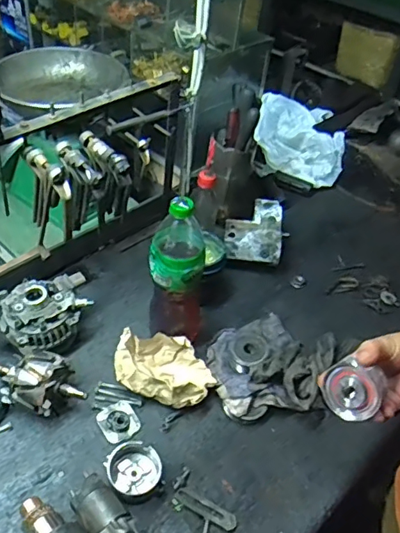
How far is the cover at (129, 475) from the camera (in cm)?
67.2
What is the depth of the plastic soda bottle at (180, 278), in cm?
74.9
